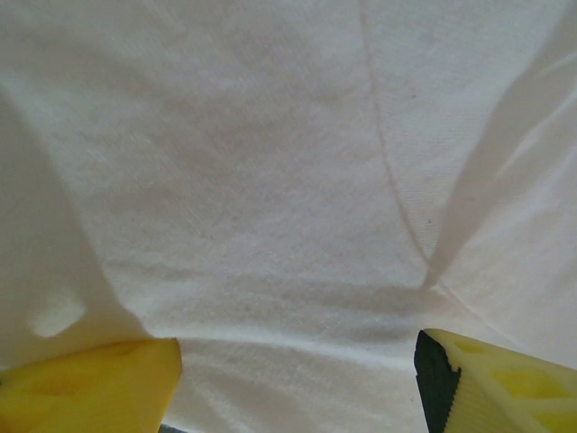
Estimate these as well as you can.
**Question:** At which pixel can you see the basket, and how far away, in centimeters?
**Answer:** Basket not found

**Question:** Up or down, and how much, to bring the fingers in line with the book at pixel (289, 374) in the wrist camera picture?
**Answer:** Not visible

